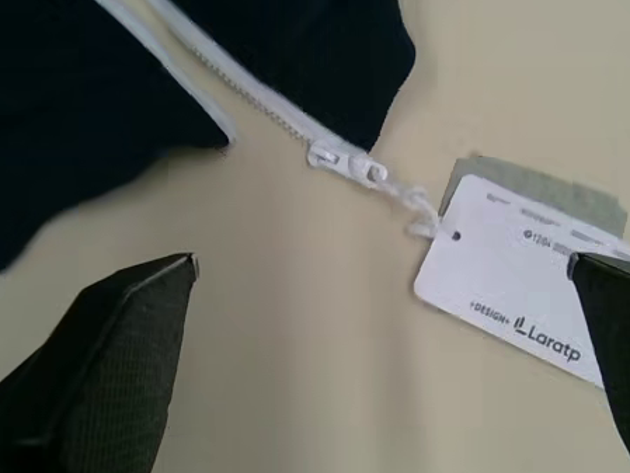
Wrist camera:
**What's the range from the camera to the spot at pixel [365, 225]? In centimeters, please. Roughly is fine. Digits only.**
21

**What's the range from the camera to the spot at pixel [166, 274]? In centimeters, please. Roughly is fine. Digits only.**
9

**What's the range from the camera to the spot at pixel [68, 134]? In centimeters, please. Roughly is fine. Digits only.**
21

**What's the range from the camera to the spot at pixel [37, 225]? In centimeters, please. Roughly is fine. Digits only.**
21

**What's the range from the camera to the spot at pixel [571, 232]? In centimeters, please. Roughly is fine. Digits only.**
21

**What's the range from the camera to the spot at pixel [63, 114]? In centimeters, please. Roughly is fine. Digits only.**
21

